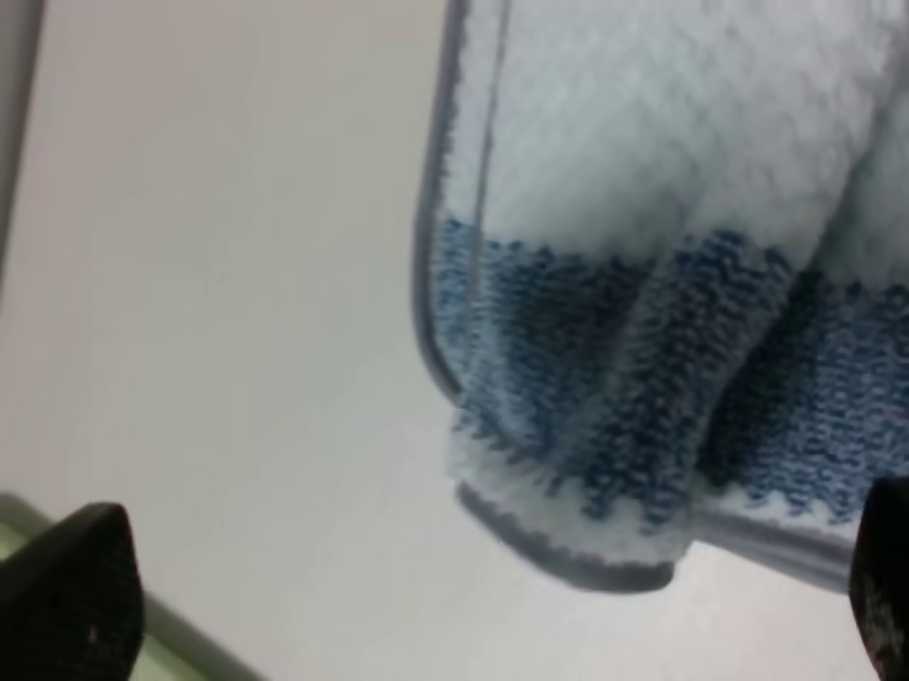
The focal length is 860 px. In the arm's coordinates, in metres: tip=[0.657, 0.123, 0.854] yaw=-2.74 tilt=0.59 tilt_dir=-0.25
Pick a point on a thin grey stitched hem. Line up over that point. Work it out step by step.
Thin grey stitched hem: at (585, 573)
Going straight down, the gripper lands at: (546, 518)
Offset right in the image ~ 0.007 m
Offset up in the image ~ -0.009 m
Image right, in the arm's axes = (cos(yaw), sin(yaw)) = (cos(-2.74), sin(-2.74)) = (-0.920, -0.391)
Image up, in the arm's axes = (-sin(yaw), cos(yaw)) = (0.391, -0.920)
Move = offset right * image right + offset up * image up = 0.007 * (-0.920, -0.391) + (-0.009) * (0.391, -0.920) = (-0.010, 0.006) m
Target = tip + move = (0.657, 0.123) + (-0.010, 0.006) = (0.647, 0.129) m
Distance to move = sqrt((-0.010)**2 + 0.006**2) = 0.012 m
Lined up already (within 0.02 m)? 0.012 < 0.02, so yes
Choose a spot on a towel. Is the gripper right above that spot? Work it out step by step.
Towel: at (671, 247)
Going straight down, the gripper lands at: (546, 518)
Offset right in the image ~ 0.016 m
Offset up in the image ~ 0.044 m
Image right, in the arm's axes = (cos(yaw), sin(yaw)) = (cos(-2.74), sin(-2.74)) = (-0.920, -0.391)
Image up, in the arm's axes = (-sin(yaw), cos(yaw)) = (0.391, -0.920)
Move = offset right * image right + offset up * image up = 0.016 * (-0.920, -0.391) + 0.044 * (0.391, -0.920) = (0.002, -0.047) m
Target = tip + move = (0.657, 0.123) + (0.002, -0.047) = (0.659, 0.076) m
Distance to move = sqrt(0.002**2 + (-0.047)**2) = 0.047 m
Lined up (within 0.02 m)? 0.047 >= 0.02, so no
